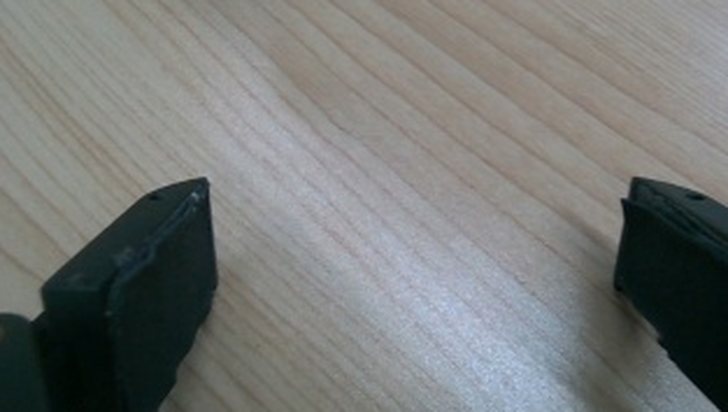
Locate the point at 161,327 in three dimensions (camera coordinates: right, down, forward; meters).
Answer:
(-0.029, 0.017, 0.073)

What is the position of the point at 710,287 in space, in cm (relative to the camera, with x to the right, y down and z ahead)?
(4.5, 1.1, 6.5)

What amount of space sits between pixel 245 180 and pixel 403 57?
5.1 centimetres

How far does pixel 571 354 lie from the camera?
96 mm

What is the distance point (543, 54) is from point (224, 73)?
0.267 ft

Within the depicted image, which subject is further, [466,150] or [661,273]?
[466,150]

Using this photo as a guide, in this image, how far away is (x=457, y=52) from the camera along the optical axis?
5.03 inches

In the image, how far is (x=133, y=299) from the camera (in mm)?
65

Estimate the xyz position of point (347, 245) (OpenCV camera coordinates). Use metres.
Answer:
(-0.003, 0.008, 0.106)

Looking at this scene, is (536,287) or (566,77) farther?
(566,77)

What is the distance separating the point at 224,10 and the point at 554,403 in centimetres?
12.3

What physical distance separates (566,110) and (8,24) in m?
0.15

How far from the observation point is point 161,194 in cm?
8.3

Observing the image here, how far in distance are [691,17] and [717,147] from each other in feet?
0.14

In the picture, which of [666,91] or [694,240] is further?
[666,91]

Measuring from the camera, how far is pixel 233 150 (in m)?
0.12

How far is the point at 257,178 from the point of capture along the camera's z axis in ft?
0.37

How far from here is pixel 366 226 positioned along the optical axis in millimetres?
108

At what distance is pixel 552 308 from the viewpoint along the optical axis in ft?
0.33

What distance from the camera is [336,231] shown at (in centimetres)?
10.8

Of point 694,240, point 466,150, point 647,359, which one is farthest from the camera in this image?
point 466,150

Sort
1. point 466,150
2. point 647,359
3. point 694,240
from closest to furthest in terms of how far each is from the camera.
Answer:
point 694,240 → point 647,359 → point 466,150

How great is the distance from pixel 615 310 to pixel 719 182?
0.135 feet
